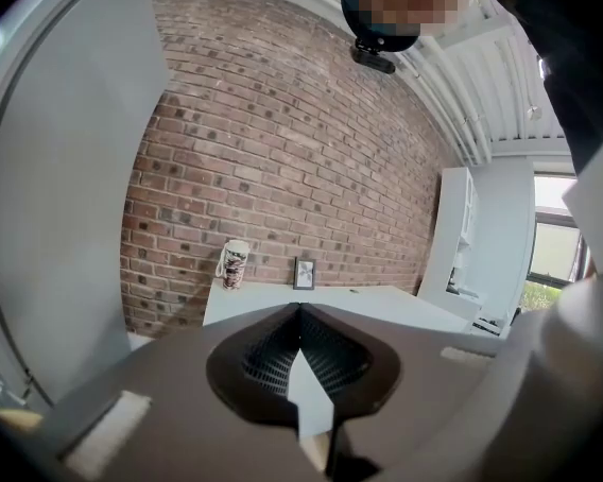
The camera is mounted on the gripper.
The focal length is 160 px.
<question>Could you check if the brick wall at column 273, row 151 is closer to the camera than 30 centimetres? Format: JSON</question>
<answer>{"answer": false}</answer>
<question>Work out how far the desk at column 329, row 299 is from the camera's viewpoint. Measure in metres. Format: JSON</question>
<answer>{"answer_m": 0.698}</answer>
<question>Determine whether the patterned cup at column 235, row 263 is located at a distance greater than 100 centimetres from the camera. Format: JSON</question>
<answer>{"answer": false}</answer>
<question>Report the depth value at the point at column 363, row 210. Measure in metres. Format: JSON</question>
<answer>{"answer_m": 0.882}</answer>
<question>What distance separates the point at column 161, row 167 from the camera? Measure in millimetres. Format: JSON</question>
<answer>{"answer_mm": 442}</answer>
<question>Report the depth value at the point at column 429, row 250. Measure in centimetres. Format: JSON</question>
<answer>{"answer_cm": 138.3}</answer>
